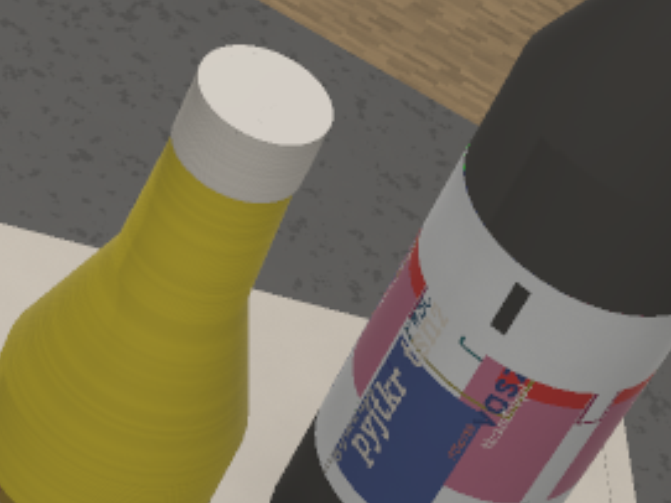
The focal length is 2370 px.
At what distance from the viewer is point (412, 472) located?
2.183 ft

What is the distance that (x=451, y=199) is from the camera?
0.64 metres

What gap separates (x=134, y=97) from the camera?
1225mm

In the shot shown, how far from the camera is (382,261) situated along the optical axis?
120.8 centimetres

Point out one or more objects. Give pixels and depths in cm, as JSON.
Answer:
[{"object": "bottle", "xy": [585, 226], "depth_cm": 59.9}]

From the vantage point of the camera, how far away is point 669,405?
1214 millimetres
